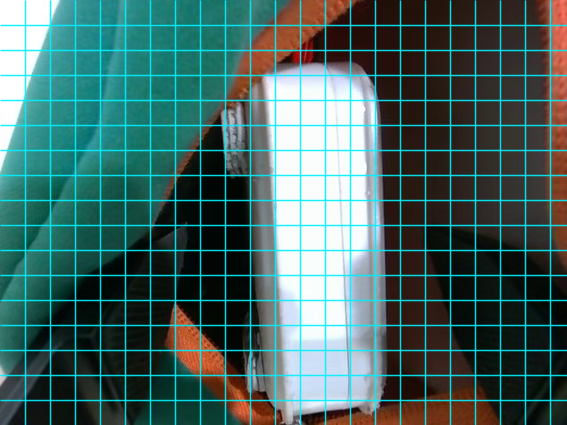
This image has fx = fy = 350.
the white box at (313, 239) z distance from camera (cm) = 8
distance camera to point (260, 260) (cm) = 8
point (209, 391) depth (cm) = 9
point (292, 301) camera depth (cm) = 8
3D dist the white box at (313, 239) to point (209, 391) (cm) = 5
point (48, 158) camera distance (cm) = 6
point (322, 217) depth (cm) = 8
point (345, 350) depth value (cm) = 8
